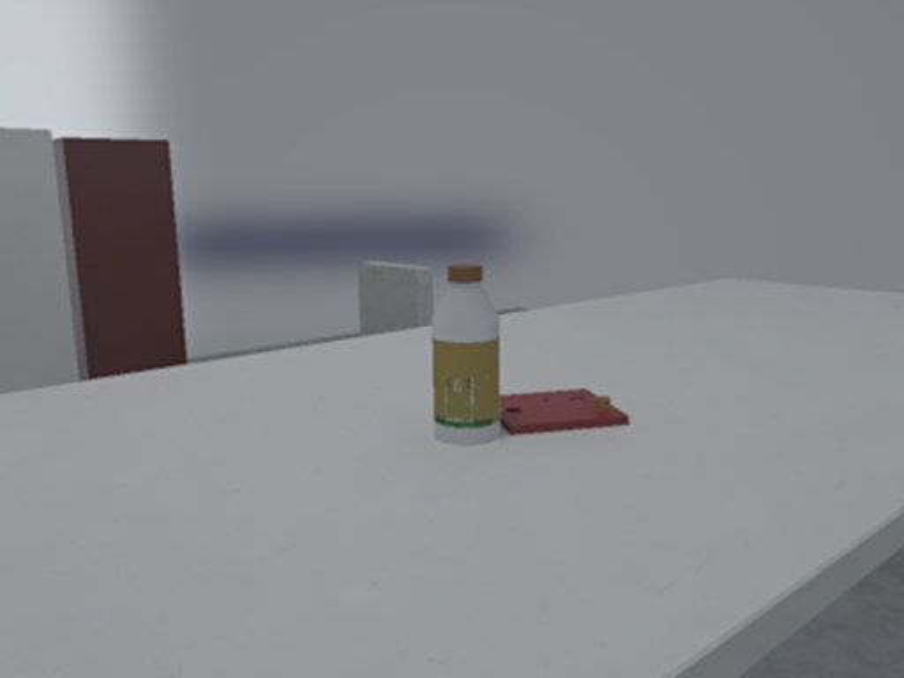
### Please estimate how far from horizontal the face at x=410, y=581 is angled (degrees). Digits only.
0

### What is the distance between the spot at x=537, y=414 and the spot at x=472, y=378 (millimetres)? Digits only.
96

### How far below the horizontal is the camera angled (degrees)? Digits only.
11

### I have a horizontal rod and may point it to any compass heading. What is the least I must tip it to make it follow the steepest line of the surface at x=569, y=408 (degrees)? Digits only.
0

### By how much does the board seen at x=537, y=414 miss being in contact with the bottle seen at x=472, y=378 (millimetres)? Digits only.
7

